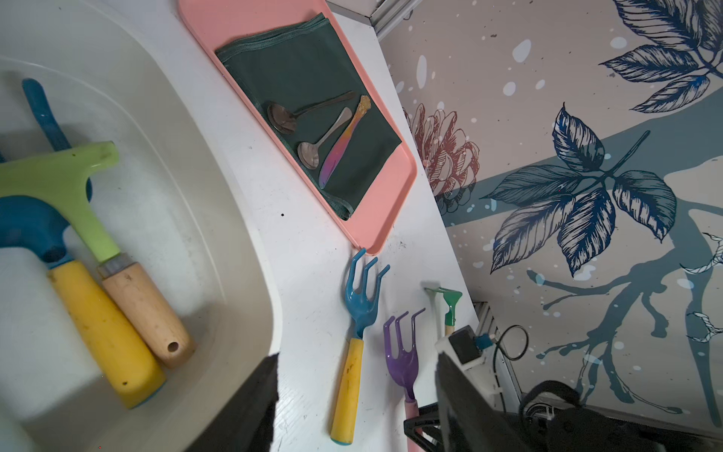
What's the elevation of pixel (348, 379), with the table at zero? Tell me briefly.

Its height is 1.6cm.

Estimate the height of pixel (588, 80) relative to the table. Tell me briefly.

Its height is 30.3cm.

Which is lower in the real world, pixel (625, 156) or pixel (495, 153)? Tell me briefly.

Pixel (495, 153) is lower.

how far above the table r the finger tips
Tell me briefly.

The drop is 19.4cm.

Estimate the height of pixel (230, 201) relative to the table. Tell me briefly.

It's 7.4cm up.

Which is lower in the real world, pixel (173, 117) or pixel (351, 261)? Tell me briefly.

It's pixel (351, 261).

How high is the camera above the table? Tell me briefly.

It's 27.0cm up.

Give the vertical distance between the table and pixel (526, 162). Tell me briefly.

It's 18.0cm up.

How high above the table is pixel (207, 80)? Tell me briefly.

Its height is 0.0cm.

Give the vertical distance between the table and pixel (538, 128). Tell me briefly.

It's 21.6cm up.

